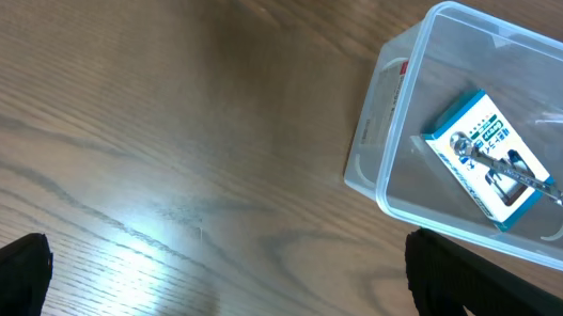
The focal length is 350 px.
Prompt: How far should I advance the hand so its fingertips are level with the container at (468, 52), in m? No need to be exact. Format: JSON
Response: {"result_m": 0.31}

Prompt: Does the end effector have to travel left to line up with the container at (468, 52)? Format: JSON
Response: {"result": false}

